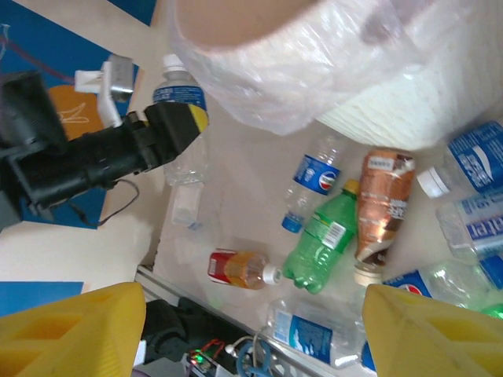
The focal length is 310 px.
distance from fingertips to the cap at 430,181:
31.0 centimeters
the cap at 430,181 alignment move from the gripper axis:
right by 19.2 centimeters, down by 7.0 centimeters
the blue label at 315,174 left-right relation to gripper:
right
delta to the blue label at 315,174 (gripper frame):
right by 8.6 centimeters, down by 10.2 centimeters, forward by 32.1 centimeters
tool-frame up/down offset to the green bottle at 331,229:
down by 15.0 centimeters
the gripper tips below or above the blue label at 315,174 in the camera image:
below
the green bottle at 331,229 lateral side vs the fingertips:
right
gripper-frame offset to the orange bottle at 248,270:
left by 0.6 centimeters, down by 25.2 centimeters, forward by 29.6 centimeters
